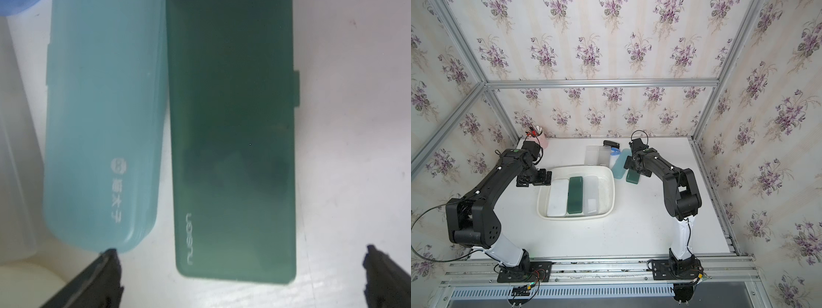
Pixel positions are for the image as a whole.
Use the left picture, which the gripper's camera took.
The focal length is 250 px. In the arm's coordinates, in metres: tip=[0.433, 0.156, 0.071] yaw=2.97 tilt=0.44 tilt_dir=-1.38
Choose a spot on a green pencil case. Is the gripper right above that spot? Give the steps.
Green pencil case: pixel (232, 117)
Going straight down, the gripper lands at: (249, 220)
Error right in the image ≈ -0.009 m
Error up in the image ≈ 0.050 m
Image right, in the arm's axes = (cos(yaw), sin(yaw)) = (cos(2.97), sin(2.97)) = (-0.985, 0.171)
Image up, in the arm's axes = (-sin(yaw), cos(yaw)) = (-0.171, -0.985)
Move = error right * image right + error up * image up = -0.009 * (-0.985, 0.171) + 0.050 * (-0.171, -0.985) = (0.000, -0.051) m
New position = tip + move = (0.433, 0.156) + (0.000, -0.051) = (0.433, 0.105) m
Distance to move = sqrt(0.000^2 + (-0.051)^2) = 0.051 m
Lined up (within 0.02 m)? 0.051 >= 0.02, so no
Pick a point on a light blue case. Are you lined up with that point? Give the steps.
Light blue case: pixel (105, 73)
Going straight down, the gripper lands at: (249, 220)
Error right in the image ≈ -0.090 m
Error up in the image ≈ 0.074 m
Image right, in the arm's axes = (cos(yaw), sin(yaw)) = (cos(2.97), sin(2.97)) = (-0.985, 0.171)
Image up, in the arm's axes = (-sin(yaw), cos(yaw)) = (-0.171, -0.985)
Move = error right * image right + error up * image up = -0.090 * (-0.985, 0.171) + 0.074 * (-0.171, -0.985) = (0.076, -0.088) m
New position = tip + move = (0.433, 0.156) + (0.076, -0.088) = (0.509, 0.068) m
Distance to move = sqrt(0.076^2 + (-0.088)^2) = 0.116 m
Lined up (within 0.02 m)? 0.116 >= 0.02, so no
